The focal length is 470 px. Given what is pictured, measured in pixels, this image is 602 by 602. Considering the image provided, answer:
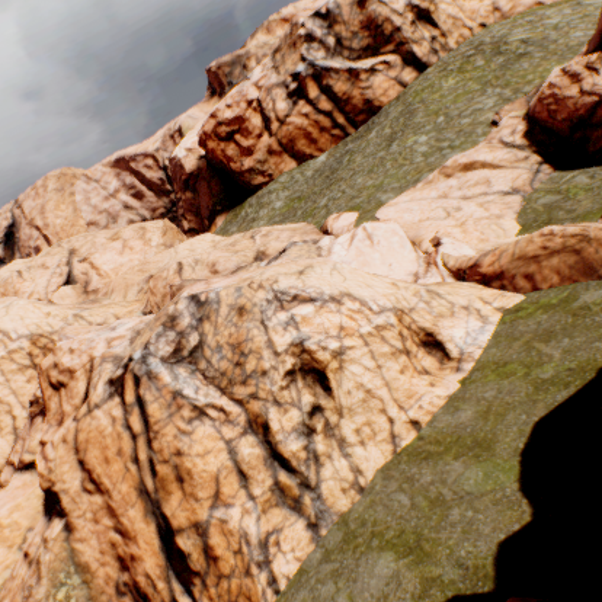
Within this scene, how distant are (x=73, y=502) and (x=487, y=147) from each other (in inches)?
1051

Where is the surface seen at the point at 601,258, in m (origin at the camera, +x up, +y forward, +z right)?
(1.38, 15.93, 9.21)

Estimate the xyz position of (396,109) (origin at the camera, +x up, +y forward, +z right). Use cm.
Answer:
(1812, 4497, 873)

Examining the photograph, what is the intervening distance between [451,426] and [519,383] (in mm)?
2224

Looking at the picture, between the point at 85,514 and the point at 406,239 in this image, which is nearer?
the point at 85,514

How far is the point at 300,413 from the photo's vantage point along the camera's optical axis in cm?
1401

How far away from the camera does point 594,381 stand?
12.6m

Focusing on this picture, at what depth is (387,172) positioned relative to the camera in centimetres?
3490

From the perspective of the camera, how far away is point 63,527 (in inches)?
611

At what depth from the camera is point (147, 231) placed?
48.2 m

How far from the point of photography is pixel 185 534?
1369 centimetres

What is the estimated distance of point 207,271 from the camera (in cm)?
3099

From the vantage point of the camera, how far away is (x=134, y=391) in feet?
49.3

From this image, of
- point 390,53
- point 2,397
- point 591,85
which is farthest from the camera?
point 390,53

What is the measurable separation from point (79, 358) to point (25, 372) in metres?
14.3

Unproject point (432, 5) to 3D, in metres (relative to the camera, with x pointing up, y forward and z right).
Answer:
(30.89, 49.76, 13.40)

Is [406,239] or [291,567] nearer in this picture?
[291,567]

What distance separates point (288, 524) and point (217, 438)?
3.05 meters

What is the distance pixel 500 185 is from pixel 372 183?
10871mm

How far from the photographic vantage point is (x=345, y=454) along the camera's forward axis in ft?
46.7

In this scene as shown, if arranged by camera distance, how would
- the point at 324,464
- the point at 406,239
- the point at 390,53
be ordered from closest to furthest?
the point at 324,464
the point at 406,239
the point at 390,53

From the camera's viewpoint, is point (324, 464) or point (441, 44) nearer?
point (324, 464)

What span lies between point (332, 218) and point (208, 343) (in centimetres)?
1885
